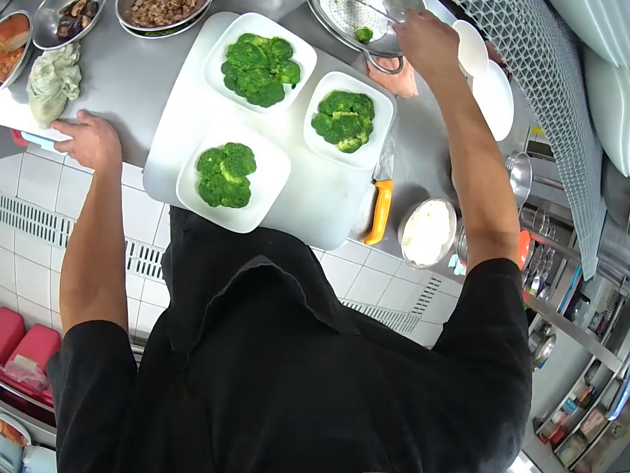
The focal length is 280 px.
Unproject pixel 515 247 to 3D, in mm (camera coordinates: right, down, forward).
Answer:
(243, 11, 267)

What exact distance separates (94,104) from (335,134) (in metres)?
0.433

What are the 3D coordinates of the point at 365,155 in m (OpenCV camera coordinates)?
(0.090, -0.142, 0.463)

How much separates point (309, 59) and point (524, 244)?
0.762 m

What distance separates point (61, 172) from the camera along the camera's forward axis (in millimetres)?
890

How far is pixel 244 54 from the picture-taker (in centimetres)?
32.2

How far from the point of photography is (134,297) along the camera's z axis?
126.3 centimetres

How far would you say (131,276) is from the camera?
1221 millimetres

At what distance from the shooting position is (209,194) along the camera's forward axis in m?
0.386

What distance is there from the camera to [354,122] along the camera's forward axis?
1.369 ft

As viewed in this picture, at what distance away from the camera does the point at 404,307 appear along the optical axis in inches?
83.23

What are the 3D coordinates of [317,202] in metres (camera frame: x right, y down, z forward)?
(0.004, -0.064, 0.512)

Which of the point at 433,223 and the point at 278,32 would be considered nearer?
the point at 278,32

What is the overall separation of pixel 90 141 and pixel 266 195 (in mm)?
312

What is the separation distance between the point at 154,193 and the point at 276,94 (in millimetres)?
247

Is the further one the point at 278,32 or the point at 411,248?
the point at 411,248

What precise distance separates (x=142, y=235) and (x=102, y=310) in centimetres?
118.6

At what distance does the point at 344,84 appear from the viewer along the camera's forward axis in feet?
1.350

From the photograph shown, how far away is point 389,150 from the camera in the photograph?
54.2cm

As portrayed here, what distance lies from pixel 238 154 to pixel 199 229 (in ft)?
0.476
